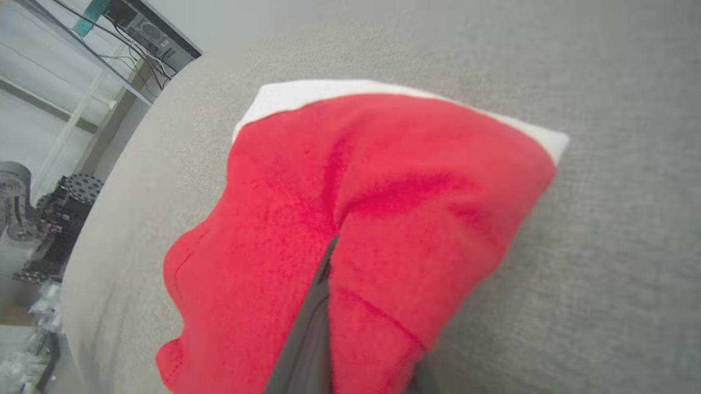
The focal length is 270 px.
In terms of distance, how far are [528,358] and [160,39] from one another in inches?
59.39

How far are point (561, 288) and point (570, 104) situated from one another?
0.281 ft

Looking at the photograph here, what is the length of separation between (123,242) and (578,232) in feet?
1.385

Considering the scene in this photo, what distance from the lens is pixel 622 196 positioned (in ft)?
0.320

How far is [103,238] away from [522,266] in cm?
49.1

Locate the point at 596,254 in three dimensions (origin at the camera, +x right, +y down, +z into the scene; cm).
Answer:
(8.9, 2.1, 9.4)

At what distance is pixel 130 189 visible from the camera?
38.5cm

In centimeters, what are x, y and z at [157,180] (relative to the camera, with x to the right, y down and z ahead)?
(-23.9, -2.0, 33.3)

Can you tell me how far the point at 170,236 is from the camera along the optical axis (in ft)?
0.836

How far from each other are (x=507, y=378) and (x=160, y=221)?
319 millimetres

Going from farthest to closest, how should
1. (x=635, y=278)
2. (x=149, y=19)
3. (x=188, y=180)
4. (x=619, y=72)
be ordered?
(x=149, y=19) > (x=188, y=180) > (x=619, y=72) > (x=635, y=278)

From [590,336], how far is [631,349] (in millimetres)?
11

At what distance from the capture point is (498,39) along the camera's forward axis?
16.0 cm

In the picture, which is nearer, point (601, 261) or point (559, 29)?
point (601, 261)

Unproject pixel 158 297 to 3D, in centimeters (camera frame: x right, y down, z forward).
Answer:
(-16.1, 8.5, 22.4)

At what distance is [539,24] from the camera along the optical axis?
15.0 cm

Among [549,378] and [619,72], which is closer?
[549,378]

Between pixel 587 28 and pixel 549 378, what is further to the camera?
pixel 587 28

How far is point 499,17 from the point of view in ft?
0.545

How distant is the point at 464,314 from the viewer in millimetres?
106

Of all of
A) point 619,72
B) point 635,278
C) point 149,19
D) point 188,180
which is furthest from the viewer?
point 149,19

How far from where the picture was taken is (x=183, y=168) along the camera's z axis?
306mm

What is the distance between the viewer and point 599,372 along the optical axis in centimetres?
8.1
